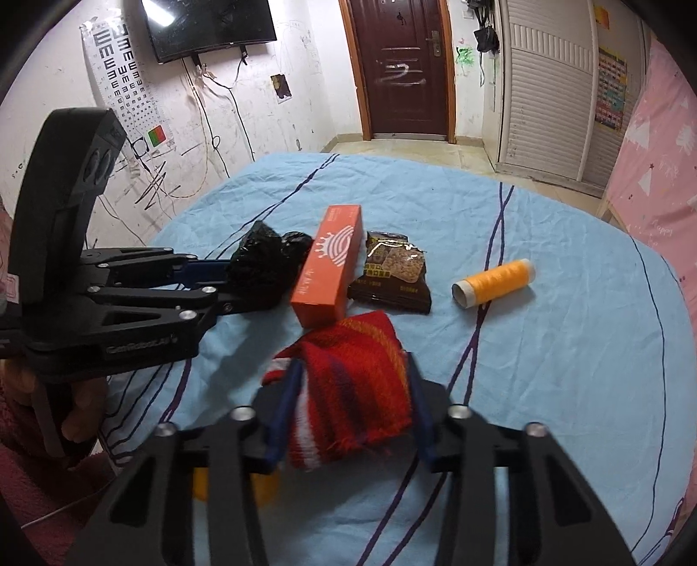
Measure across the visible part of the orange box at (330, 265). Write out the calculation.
Real size ≈ 3.0 cm
Edge pixels: (306, 260), (355, 272)
Size in pixels = sqrt((355 - 306)^2 + (272 - 260)^2) = 50 px
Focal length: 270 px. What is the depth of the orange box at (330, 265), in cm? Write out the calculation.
Depth = focal length * real size / size in pixels = 270 * 3.0 / 50 = 16.2 cm
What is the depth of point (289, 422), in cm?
8.3
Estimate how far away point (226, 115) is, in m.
1.018
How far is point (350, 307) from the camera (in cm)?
15.6
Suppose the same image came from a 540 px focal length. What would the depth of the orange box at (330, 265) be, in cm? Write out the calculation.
Depth = focal length * real size / size in pixels = 540 * 3.0 / 50 = 32.4 cm
